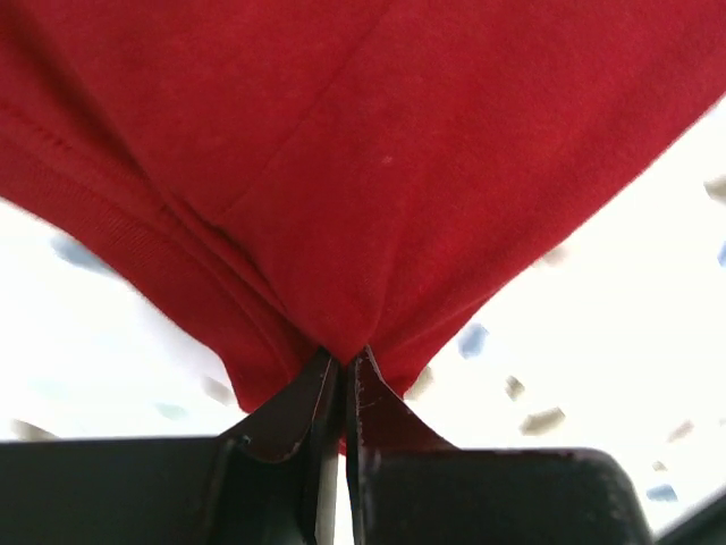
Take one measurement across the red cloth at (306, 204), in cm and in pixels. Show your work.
True size ≈ 16.6 cm
Opposite edges: (20, 204), (601, 204)
Size in the image = 601 - 20 = 581 px
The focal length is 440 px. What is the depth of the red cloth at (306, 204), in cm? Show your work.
Distance from the camera = focal length · true size / size in the image = 440 · 16.6 / 581 = 12.6 cm
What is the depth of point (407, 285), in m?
0.14
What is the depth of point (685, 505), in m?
0.23
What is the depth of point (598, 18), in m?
0.12
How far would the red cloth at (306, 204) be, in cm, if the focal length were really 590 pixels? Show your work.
Distance from the camera = focal length · true size / size in the image = 590 · 16.6 / 581 = 16.9 cm
